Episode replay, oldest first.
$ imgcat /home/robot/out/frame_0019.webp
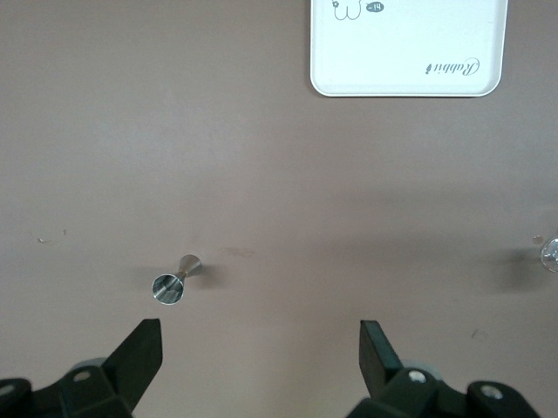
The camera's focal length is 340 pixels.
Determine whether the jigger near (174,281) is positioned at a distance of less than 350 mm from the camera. no
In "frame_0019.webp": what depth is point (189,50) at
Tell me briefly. Point (189,50) has a depth from the camera of 553 mm.
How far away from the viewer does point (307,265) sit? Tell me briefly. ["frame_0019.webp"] The z-distance from the camera to point (307,265) is 604 mm.
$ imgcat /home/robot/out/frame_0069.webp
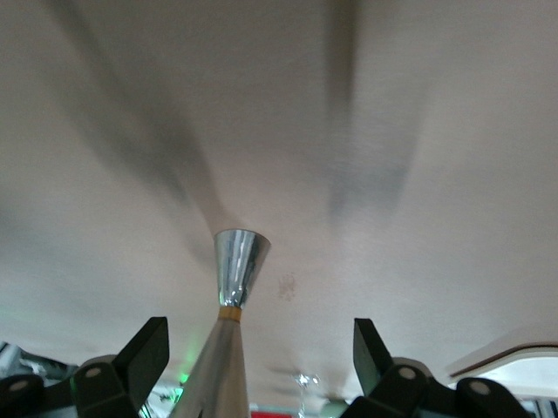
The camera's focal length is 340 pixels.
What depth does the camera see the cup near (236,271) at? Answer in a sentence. The distance between the lens and the cup near (236,271) is 226 mm.
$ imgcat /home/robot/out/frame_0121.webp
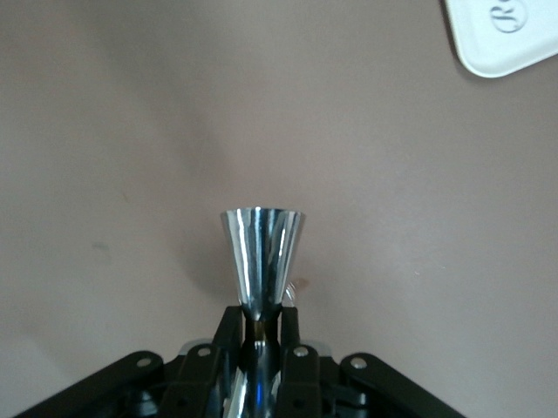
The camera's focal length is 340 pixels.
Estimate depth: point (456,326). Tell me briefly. The scene depth at point (456,326) is 417 mm.
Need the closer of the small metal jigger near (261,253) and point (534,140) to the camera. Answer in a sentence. Comparing how far the small metal jigger near (261,253) and point (534,140) are from the camera, the nearer is the small metal jigger near (261,253).
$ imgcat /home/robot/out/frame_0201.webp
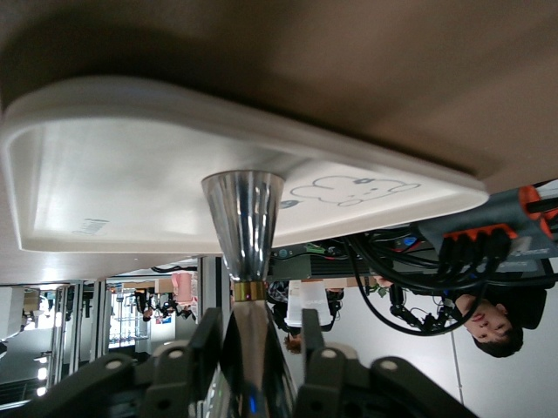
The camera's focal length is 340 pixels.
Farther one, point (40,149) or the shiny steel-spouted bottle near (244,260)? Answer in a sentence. Measured from the camera, the farther of point (40,149) and the shiny steel-spouted bottle near (244,260) is the shiny steel-spouted bottle near (244,260).
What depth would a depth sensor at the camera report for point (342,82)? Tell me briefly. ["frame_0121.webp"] Point (342,82) has a depth from the camera of 313 mm.
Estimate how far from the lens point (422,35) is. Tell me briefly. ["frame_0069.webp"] The depth of point (422,35) is 109 mm.
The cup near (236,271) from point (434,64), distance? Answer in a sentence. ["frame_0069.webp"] The distance of the cup near (236,271) from point (434,64) is about 164 mm.
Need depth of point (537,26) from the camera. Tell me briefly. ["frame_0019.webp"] Looking through the camera, point (537,26) is about 540 mm away.
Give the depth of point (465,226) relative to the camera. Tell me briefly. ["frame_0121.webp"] The distance from the camera to point (465,226) is 364 mm.
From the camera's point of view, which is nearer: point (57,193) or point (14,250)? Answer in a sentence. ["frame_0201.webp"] From the camera's viewpoint, the closer of point (57,193) and point (14,250) is point (57,193).
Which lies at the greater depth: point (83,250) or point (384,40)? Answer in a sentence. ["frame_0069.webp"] Of point (83,250) and point (384,40), the more distant from the viewpoint is point (83,250).
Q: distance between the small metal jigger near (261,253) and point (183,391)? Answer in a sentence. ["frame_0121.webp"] The 3D distance between the small metal jigger near (261,253) and point (183,391) comes to 63 mm.
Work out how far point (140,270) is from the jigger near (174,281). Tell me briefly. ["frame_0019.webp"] Straight-line distance, point (140,270) to the jigger near (174,281): 124 mm.
